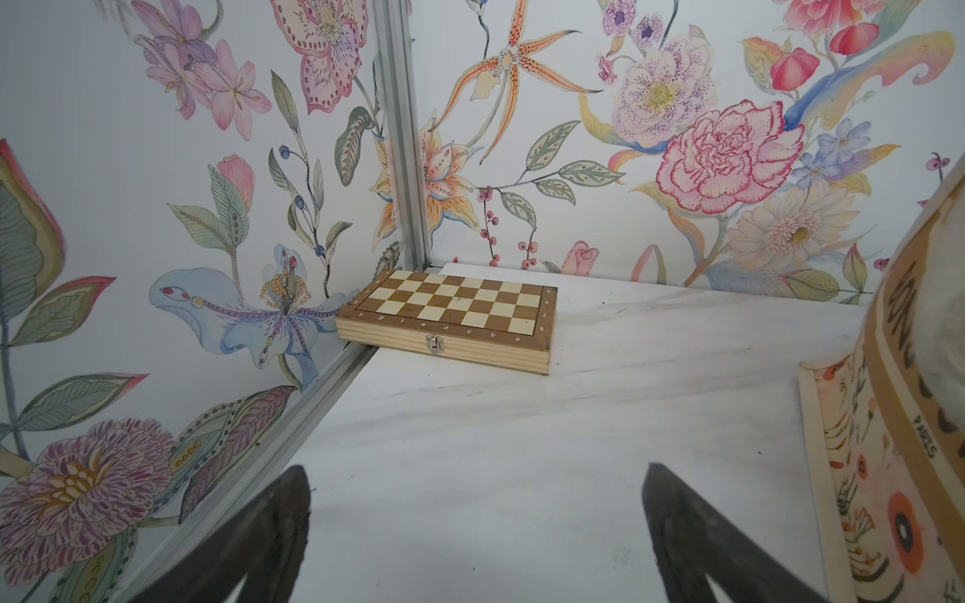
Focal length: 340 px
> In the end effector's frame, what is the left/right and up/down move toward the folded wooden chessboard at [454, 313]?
2.6 centimetres left, 10.3 centimetres down
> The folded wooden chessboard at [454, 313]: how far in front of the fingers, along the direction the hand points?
27.0 centimetres
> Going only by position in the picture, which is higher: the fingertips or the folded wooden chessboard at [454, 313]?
the folded wooden chessboard at [454, 313]
